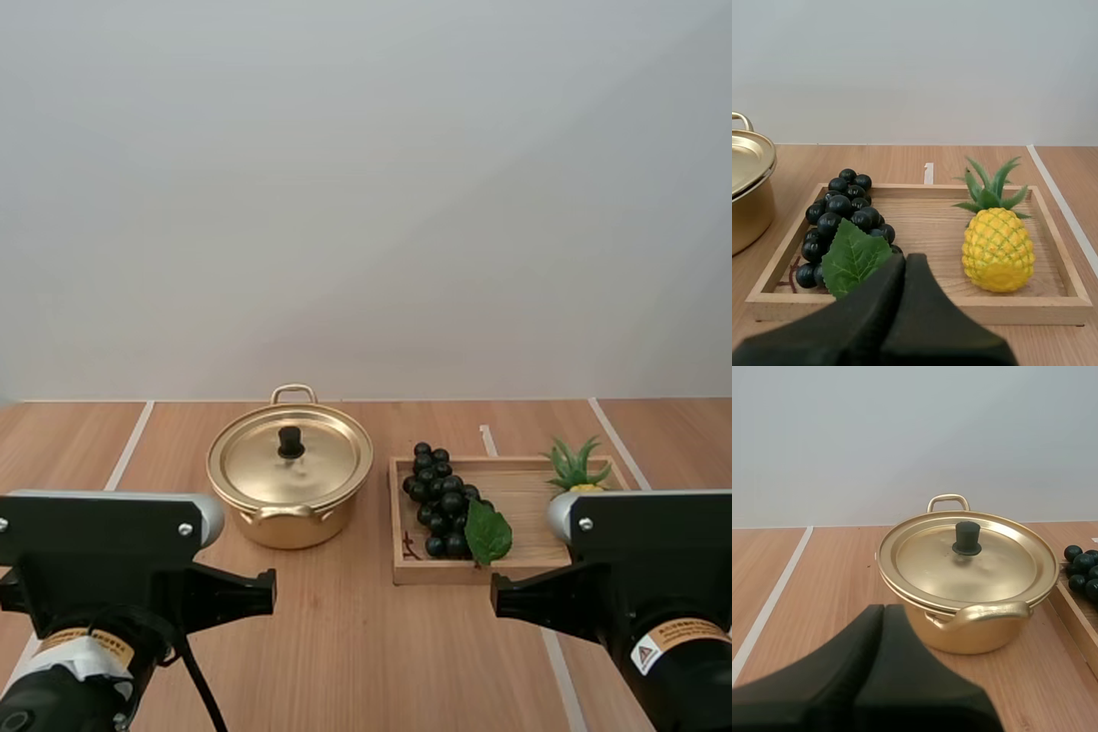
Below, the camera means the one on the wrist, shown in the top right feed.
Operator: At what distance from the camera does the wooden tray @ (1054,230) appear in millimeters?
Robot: 277mm
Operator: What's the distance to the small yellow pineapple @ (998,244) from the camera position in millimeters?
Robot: 214mm
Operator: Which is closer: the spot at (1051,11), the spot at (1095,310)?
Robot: The spot at (1095,310)
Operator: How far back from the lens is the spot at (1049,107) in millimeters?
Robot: 439mm
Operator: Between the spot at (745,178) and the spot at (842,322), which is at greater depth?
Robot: The spot at (745,178)
